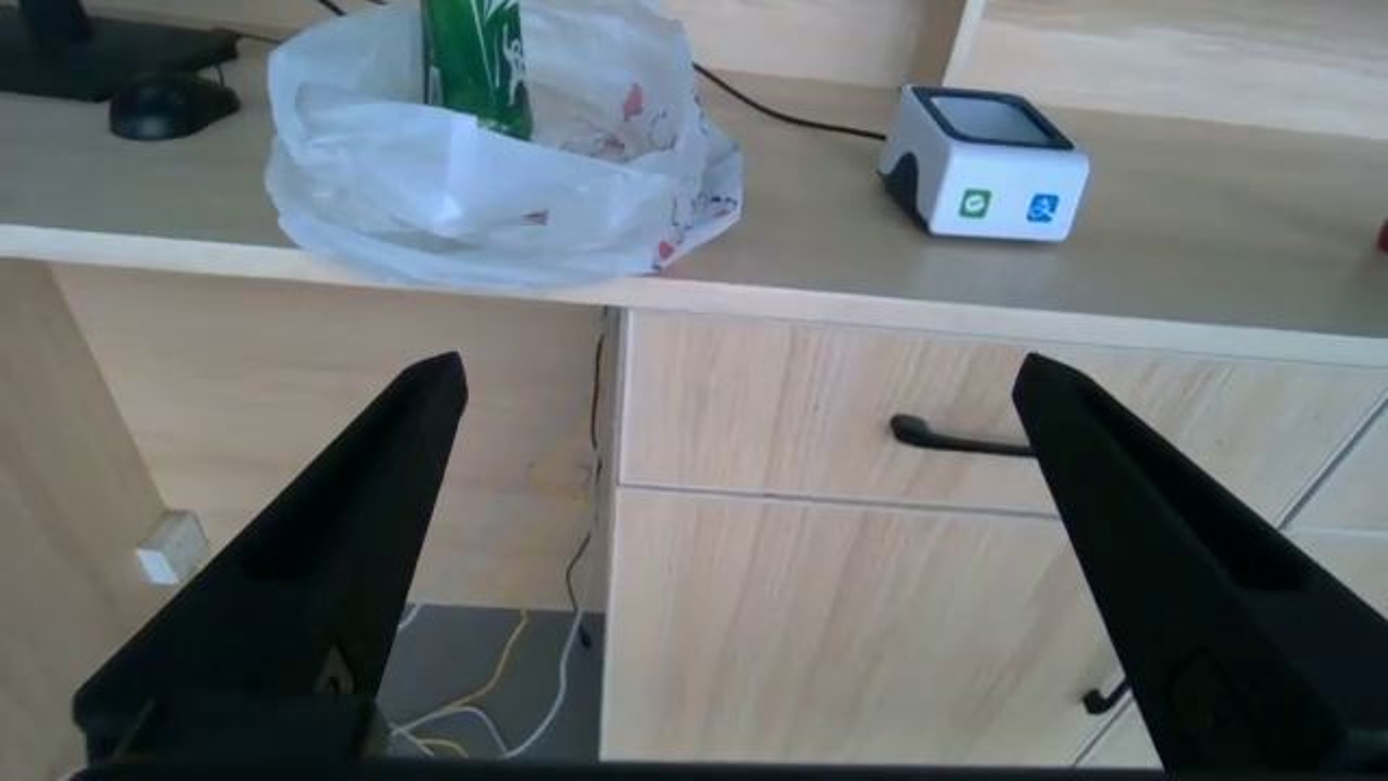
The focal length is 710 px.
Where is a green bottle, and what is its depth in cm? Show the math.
Pixel: (471, 61)
Endpoints: (426, 72), (523, 68)
Span in pixels = sqrt((523 - 426)**2 + (72 - 68)**2) = 97 px
Actual span ~ 5.6 cm
Depth = focal length * actual span / span in pixels = 710 * 5.6 / 97 = 41.0 cm
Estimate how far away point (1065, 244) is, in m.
0.424
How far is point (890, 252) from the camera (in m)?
0.387
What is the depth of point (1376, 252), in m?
0.466
